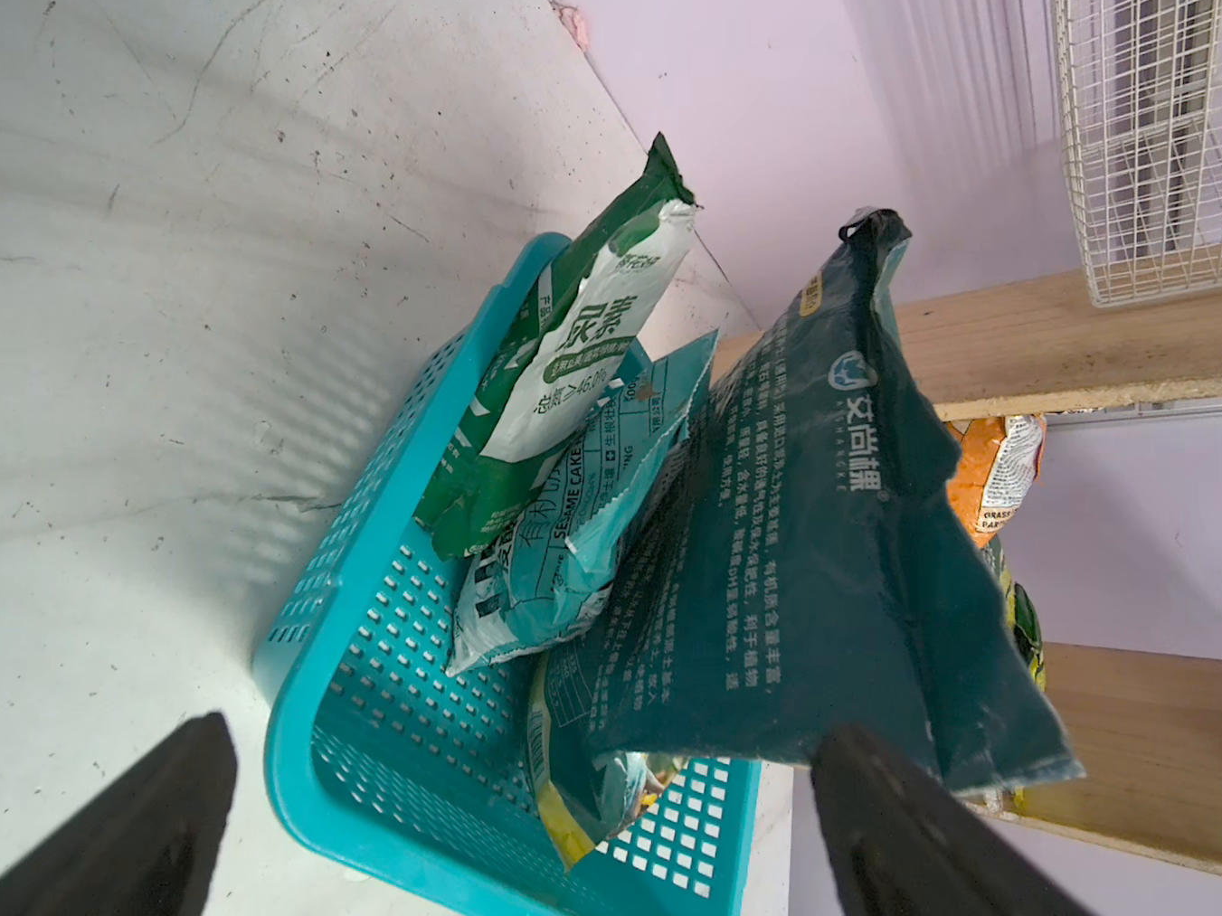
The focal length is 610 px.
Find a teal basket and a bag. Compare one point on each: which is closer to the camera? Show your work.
Teal basket: pixel (394, 746), depth ≈ 31.7 cm
Bag: pixel (599, 287), depth ≈ 22.2 cm
Compare the depths: 22.2 < 31.7
Answer: bag
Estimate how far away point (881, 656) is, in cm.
14.8
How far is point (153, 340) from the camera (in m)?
0.26
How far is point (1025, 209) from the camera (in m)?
0.57
